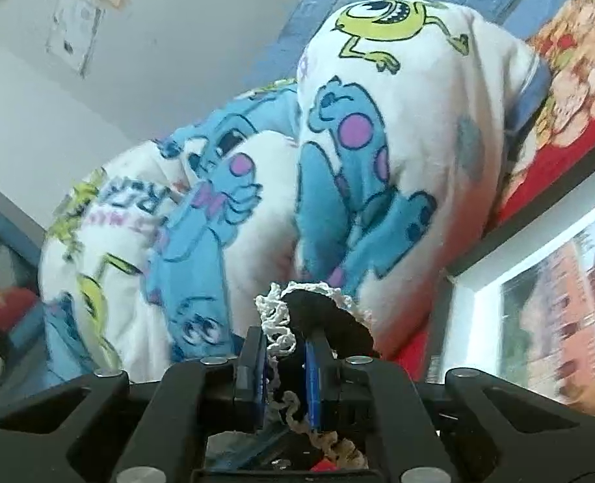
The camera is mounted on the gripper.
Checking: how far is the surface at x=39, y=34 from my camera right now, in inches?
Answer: Its depth is about 56.6 in.
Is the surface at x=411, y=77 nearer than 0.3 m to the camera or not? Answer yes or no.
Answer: No.
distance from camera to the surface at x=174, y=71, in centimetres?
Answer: Approximately 137.3 cm.
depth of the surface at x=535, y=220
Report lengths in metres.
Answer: 0.337 m from the camera.
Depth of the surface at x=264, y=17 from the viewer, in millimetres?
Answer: Roughly 1171 mm from the viewpoint.
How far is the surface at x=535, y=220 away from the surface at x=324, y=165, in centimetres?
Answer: It comes to 20.5 cm.
